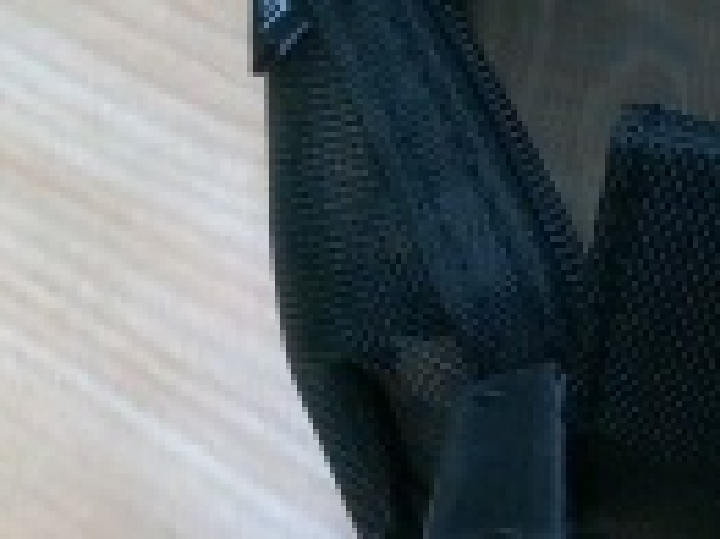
* **z offset the surface at column 8, row 481 from the pouch at column 398, row 228:** 7.8 cm.
* **closest to lens, the surface at column 596, row 503 or the surface at column 140, row 184:** The surface at column 596, row 503.
* **distance from camera to the surface at column 305, row 118:** 10.2 cm.
* **range the surface at column 305, row 118 to the pouch at column 398, row 228:** 1.3 cm.
* **the surface at column 684, row 420 compared to the surface at column 316, row 464, nearer:** The surface at column 684, row 420.
* **the surface at column 167, row 167 distance from viewpoint:** 21.7 cm.
